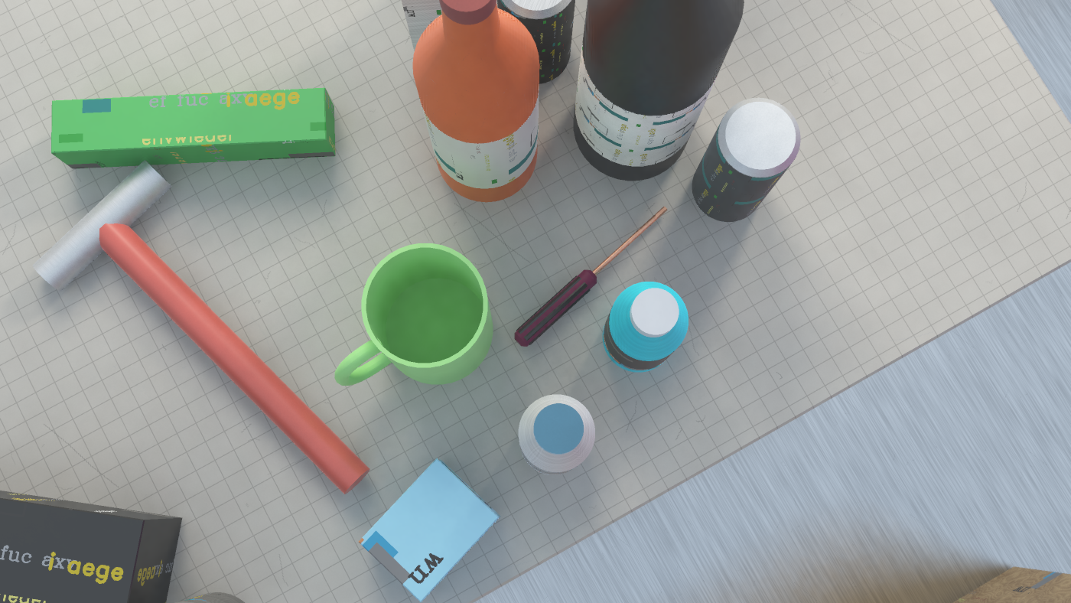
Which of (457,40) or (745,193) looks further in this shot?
(745,193)

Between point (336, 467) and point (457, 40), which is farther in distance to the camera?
point (336, 467)

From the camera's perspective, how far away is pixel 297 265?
0.89m

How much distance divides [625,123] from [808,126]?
0.20 m

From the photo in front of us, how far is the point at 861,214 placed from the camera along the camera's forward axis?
0.90 meters

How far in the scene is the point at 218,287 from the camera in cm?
88.8

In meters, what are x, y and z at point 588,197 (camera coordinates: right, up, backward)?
(0.040, 0.078, -0.901)

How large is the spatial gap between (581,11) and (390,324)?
281 millimetres

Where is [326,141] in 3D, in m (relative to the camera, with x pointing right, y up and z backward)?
(-0.150, 0.115, -0.868)

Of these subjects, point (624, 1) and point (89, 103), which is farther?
point (89, 103)

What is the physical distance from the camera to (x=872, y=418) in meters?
1.58

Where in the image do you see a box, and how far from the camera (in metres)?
(193,128), 0.864 metres

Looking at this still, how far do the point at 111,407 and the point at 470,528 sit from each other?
281mm

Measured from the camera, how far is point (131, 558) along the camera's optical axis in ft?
2.53

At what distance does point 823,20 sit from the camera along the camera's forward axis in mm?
925

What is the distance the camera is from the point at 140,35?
91.9 centimetres

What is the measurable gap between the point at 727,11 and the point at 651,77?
0.06m

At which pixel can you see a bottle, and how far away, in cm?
[645, 327], 76.2 cm

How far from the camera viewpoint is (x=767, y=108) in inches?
30.45
